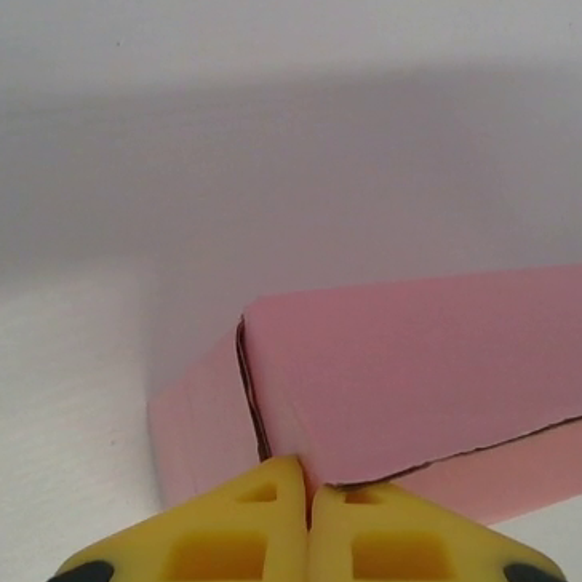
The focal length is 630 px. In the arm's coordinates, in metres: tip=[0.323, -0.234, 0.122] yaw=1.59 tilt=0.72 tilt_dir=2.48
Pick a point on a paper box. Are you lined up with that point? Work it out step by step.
Paper box: pixel (502, 392)
Spot straight below the gripper: (221, 444)
Offset right in the picture ≈ 0.032 m
Offset up in the picture ≈ 0.014 m
Picture right, in the arm's axes = (cos(yaw), sin(yaw)) = (cos(1.59), sin(1.59)) = (-0.019, 1.000)
Picture up, in the arm's axes = (-sin(yaw), cos(yaw)) = (-1.000, -0.019)
Move = offset right × picture right + offset up × picture up = 0.032 × (-0.019, 1.000) + 0.014 × (-1.000, -0.019) = (-0.015, 0.032) m
Goal = tip + move = (0.323, -0.234) + (-0.015, 0.032) = (0.308, -0.202) m
Distance to move = √((-0.015)² + 0.032²) = 0.035 m
Lined up (within 0.02 m)? 0.035 ≥ 0.02, so no
